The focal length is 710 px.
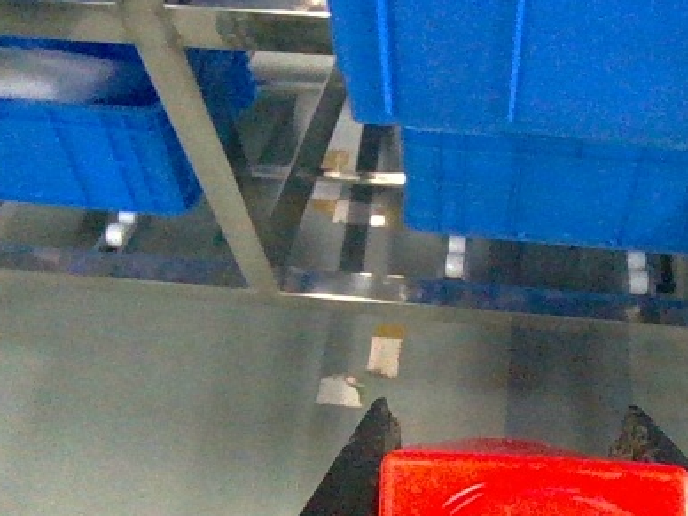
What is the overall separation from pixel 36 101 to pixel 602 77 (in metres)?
0.735

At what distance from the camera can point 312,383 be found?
3.574ft

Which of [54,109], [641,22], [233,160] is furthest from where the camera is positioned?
[54,109]

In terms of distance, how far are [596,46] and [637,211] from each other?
53.6 centimetres

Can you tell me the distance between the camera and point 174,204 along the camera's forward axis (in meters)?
0.942

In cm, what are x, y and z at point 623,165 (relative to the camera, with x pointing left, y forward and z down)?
(-30.9, 75.4, -10.3)

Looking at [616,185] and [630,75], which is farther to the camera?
[616,185]

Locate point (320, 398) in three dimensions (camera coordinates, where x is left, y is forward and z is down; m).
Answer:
(0.034, 1.074, 0.211)

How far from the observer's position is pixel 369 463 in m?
0.075

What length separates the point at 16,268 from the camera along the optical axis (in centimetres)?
94.6

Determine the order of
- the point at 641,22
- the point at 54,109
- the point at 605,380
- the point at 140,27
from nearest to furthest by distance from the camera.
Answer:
the point at 641,22, the point at 140,27, the point at 54,109, the point at 605,380

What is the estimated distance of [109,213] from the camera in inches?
50.34

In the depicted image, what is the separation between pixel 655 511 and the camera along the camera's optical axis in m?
0.068

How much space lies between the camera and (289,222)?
92.0 cm

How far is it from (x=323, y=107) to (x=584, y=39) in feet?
2.472

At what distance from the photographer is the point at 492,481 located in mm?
69

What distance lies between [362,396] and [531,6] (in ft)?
2.708

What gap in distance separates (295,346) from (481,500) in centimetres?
107.4

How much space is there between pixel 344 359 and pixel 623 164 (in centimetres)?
53.6

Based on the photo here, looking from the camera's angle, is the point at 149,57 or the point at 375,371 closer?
the point at 149,57

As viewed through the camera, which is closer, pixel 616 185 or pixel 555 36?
pixel 555 36

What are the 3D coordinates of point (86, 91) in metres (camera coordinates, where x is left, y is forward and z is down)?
(0.330, 0.967, -0.216)

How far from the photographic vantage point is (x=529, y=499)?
0.067m
